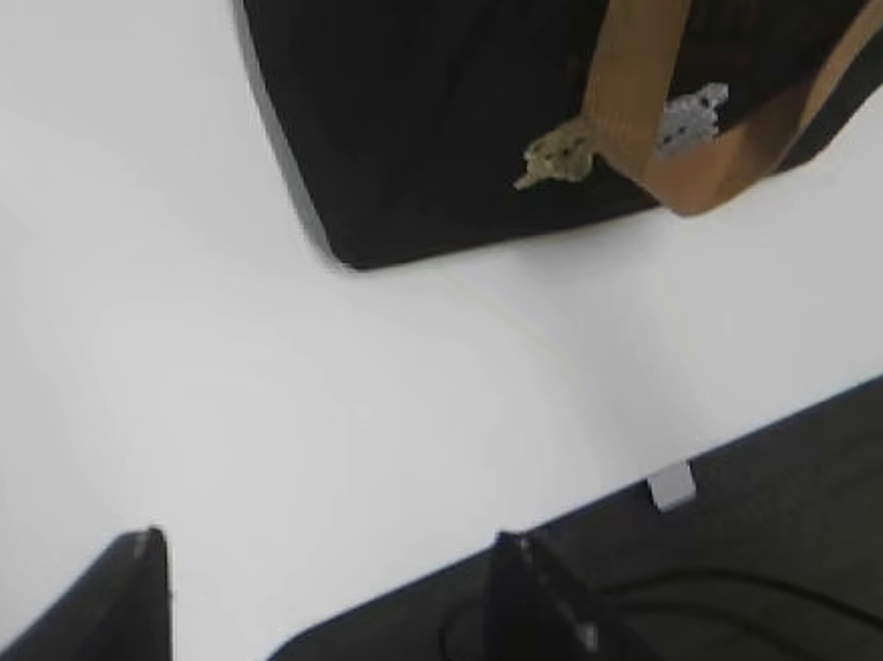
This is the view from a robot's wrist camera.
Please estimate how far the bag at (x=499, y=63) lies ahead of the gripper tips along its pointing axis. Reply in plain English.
Something like 20.2 cm.
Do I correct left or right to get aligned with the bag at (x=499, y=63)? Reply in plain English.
From what I can see, right.
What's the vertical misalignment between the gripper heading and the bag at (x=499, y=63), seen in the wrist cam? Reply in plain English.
Looks like 4.7 cm up.
